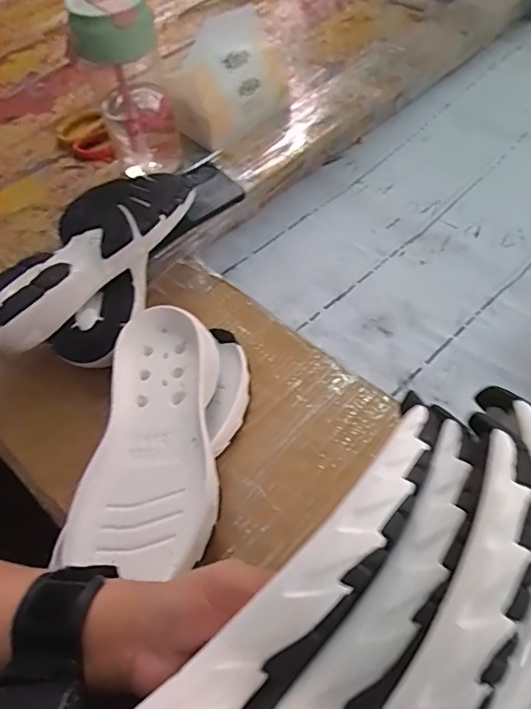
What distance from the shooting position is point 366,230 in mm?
636

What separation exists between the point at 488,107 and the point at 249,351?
58.1cm

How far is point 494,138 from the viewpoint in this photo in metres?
0.72

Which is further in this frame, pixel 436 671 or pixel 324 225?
pixel 324 225

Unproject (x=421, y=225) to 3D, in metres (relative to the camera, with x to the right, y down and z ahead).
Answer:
(0.197, -0.162, 0.633)

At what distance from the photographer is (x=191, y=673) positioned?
7.00 inches

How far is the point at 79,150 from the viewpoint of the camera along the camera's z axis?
693mm

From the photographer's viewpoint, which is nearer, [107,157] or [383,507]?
[383,507]

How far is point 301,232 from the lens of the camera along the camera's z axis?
0.65 meters

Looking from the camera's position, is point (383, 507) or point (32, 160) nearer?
point (383, 507)

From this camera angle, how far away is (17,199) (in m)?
0.64

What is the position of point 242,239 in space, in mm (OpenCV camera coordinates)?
(-27, -143, 643)

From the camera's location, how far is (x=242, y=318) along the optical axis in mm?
515

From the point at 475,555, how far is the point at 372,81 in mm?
727

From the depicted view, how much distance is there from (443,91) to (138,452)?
2.438 feet

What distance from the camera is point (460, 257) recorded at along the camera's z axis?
0.59m

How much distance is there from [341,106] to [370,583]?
2.159ft

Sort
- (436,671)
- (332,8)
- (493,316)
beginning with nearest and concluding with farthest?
1. (436,671)
2. (493,316)
3. (332,8)

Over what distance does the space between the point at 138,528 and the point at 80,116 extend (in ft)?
2.04

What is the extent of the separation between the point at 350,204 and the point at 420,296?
18.3 centimetres

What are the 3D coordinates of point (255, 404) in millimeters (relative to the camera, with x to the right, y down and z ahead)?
(-8, 45, 457)

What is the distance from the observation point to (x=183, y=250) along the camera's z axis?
58.6 centimetres

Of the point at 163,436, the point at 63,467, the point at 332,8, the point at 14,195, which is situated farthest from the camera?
the point at 332,8
